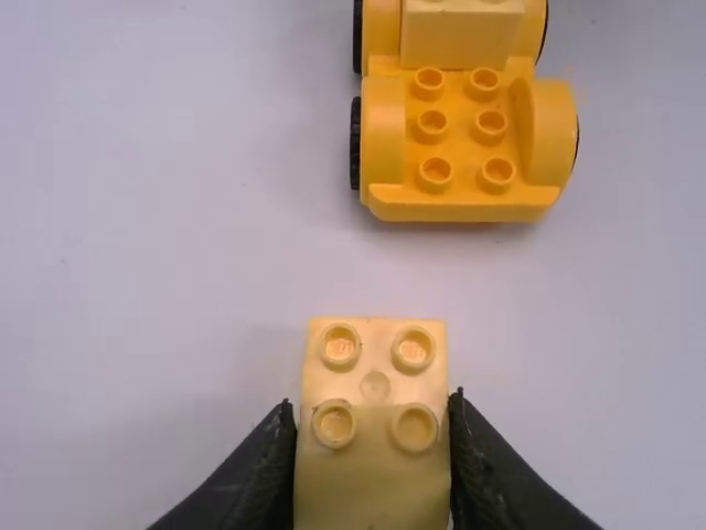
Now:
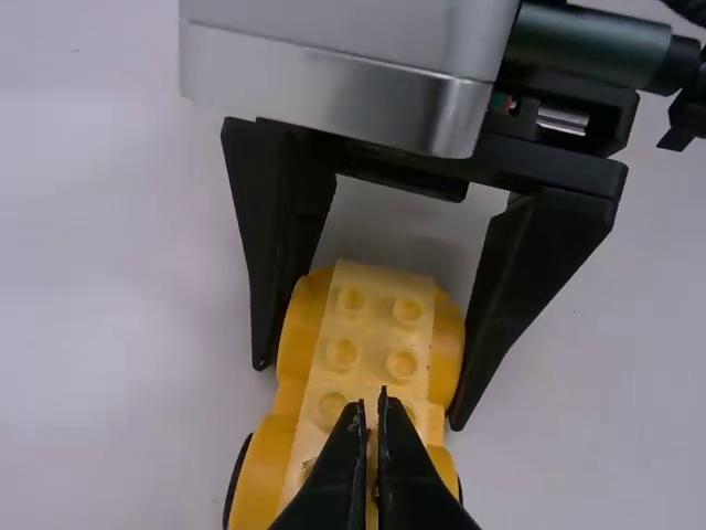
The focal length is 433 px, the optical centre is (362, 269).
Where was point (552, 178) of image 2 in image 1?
out of view
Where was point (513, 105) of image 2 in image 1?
out of view
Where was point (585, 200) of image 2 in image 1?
out of view
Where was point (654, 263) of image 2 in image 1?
out of view
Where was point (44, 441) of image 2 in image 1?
[84, 151]
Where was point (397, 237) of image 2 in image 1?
out of view
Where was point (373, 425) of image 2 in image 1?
moved
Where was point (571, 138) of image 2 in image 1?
out of view
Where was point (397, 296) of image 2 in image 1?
out of view
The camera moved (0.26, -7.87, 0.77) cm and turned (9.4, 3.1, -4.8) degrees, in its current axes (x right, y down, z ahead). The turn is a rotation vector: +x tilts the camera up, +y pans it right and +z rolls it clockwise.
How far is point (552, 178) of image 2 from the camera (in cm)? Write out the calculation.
Same point in image 1: out of view, so can't triangulate
Estimated depth ≈ 10.6 cm
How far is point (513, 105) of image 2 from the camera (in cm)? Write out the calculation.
Same point in image 1: out of view, so can't triangulate
Estimated depth ≈ 11.2 cm
